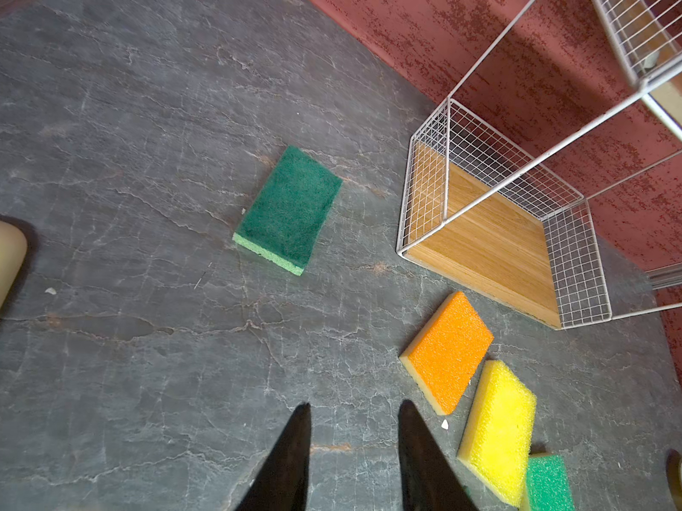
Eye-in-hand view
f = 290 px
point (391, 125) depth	0.432 metres
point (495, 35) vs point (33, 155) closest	point (33, 155)
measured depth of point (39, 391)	0.188 metres
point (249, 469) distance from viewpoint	0.217 metres
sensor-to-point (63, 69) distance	0.260 metres
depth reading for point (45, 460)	0.179 metres
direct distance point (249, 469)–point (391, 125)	0.421 metres
